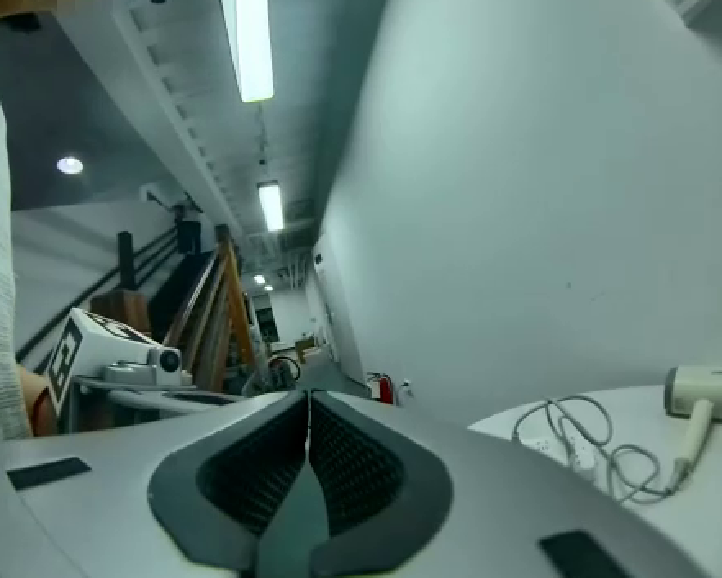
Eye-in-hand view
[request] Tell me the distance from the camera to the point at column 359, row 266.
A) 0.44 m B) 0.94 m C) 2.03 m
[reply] C
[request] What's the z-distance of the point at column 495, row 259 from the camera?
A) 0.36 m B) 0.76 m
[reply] B
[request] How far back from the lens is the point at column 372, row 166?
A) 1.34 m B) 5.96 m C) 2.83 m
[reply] A
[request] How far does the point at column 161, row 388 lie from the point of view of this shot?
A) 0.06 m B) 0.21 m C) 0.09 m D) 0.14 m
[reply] D
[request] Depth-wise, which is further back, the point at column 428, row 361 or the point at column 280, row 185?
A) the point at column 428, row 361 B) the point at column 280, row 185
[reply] B
